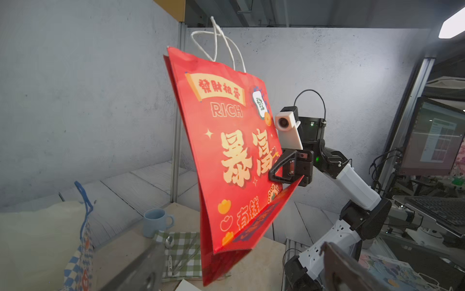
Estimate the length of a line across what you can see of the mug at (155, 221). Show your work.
Actual size ≈ 10.6 cm
Edge pixels: (149, 210), (160, 230)
Size in pixels = √((160 - 149)² + (230 - 210)²) = 23 px
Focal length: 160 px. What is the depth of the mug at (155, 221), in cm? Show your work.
Depth = focal length × actual size / size in pixels = 160 × 10.6 / 23 = 73.7 cm
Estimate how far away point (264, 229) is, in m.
0.169
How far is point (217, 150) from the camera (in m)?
0.186
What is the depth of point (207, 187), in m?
0.169
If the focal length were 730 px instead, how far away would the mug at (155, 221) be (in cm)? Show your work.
Depth = focal length × actual size / size in pixels = 730 × 10.6 / 23 = 336.4 cm
